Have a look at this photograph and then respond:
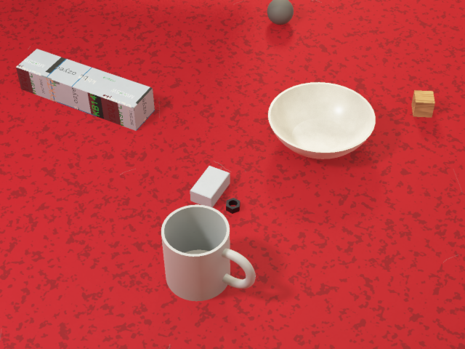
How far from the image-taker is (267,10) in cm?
126.5

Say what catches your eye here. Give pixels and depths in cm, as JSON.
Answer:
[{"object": "bowl", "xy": [321, 119], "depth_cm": 107.7}, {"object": "mug", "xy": [203, 267], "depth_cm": 83.9}]

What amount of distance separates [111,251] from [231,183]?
173 mm

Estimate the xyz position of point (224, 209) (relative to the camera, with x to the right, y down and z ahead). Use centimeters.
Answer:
(-1.0, 4.1, 97.1)

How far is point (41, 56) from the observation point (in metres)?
1.120

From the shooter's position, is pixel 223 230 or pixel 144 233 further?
pixel 144 233

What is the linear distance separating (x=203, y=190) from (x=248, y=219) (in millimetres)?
63

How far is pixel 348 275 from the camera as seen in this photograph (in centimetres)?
90.0

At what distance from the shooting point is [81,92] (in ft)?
3.517

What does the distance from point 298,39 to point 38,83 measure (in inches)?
15.10

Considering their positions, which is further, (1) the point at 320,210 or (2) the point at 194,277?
(1) the point at 320,210

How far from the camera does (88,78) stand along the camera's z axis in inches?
42.73

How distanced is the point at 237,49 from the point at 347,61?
0.529 ft

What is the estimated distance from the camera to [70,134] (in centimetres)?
106.6

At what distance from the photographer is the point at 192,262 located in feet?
2.726

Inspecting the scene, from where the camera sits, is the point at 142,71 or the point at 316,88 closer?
the point at 316,88

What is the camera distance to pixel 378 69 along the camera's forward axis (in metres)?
1.158

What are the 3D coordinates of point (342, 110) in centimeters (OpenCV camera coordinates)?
(14.4, -8.3, 107.1)
